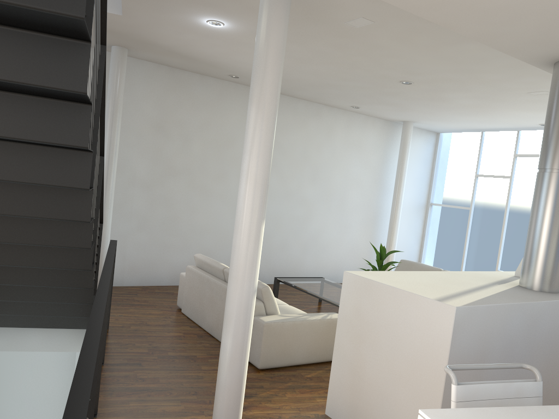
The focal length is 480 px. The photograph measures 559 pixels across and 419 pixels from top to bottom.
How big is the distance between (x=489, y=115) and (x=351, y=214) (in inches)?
86.2

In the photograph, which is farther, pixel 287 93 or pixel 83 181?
pixel 287 93

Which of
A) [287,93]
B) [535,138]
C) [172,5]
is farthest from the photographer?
[535,138]

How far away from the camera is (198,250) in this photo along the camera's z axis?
566 centimetres

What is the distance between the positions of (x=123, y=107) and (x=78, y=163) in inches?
126

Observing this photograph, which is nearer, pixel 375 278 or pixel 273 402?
pixel 375 278

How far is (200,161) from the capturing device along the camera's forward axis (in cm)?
553

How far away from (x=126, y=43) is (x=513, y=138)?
16.9 ft

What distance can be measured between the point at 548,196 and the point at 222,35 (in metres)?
2.63

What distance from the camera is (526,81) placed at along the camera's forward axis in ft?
13.4

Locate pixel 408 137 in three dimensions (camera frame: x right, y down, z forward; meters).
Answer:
(1.83, -1.21, 6.88)

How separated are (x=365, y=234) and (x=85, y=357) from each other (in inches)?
234

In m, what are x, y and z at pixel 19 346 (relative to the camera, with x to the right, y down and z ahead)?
(-2.06, 0.98, 3.84)

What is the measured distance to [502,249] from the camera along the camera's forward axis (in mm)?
6682

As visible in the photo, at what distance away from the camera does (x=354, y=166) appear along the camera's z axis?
680 cm

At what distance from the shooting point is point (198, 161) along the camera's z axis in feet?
18.1

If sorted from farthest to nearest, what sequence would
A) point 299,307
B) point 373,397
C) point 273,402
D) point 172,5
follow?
point 299,307
point 172,5
point 273,402
point 373,397

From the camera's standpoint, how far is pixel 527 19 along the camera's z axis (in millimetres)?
2298

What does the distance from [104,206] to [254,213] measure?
2.85m

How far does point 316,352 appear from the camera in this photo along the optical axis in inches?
140

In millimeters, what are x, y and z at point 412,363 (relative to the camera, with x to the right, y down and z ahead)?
(633, 674, 2305)

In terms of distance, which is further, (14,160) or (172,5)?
(172,5)

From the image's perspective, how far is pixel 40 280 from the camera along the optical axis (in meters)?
2.93
